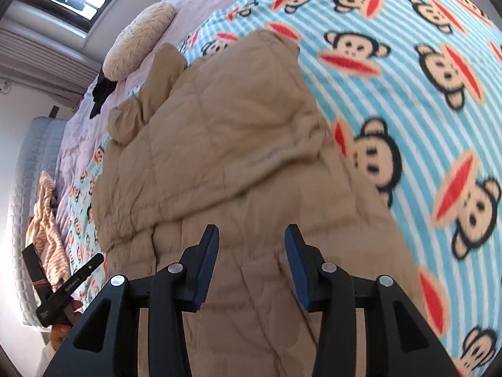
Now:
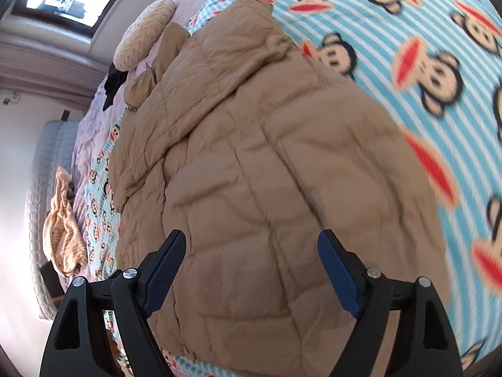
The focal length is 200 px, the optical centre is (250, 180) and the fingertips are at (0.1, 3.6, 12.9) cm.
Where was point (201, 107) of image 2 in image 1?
[200, 199]
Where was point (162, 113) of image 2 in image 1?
[149, 178]
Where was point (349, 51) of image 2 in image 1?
[394, 155]
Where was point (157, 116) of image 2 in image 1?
[143, 177]
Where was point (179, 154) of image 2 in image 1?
[171, 235]
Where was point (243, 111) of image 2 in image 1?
[255, 230]
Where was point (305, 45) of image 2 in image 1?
[338, 127]
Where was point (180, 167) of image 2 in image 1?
[173, 251]
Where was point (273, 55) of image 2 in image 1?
[302, 154]
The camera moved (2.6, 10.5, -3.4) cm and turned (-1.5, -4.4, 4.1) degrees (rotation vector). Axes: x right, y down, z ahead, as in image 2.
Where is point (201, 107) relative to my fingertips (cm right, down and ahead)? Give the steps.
Same point in image 1: (200, 199)
Lens distortion: small
With the camera's turn undone = (200, 199) rotated by (1.5, 4.4, -4.1) degrees = (217, 196)
Disparity in y = 196 − 107 = 89 px
Pixels from centre = 196 − 180 = 16 px
Depth = (focal length × move down − pixels from centre × move ahead) / disparity = (200 × 10.5 − 16 × (-3.4)) / 89 = (2100 − (-54.4)) / 89 = 2154.4 / 89 = 24.2 cm
Right of the camera ≈ -6.4 cm
Down from the camera ≈ -9.4 cm
From the fingertips = (right, down, depth) − fingertips = (-6.4, -9.4, 24.2) − (0.1, 3.6, 12.9) = (-6.5, -13.0, 11.3) cm
Would closing now pinch that exact spot? no
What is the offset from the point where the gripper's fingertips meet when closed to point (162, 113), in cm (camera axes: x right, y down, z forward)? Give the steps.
Same point in image 1: (149, 178)
Lens distortion: too large to triangulate
Estimated depth ≈ 28.2 cm
Right of the camera ≈ -14.0 cm
Down from the camera ≈ -10.5 cm
From the fingertips = (right, down, depth) − fingertips = (-14.0, -10.5, 28.2) − (0.1, 3.6, 12.9) = (-14.1, -14.1, 15.3) cm
Would closing now pinch that exact spot? no
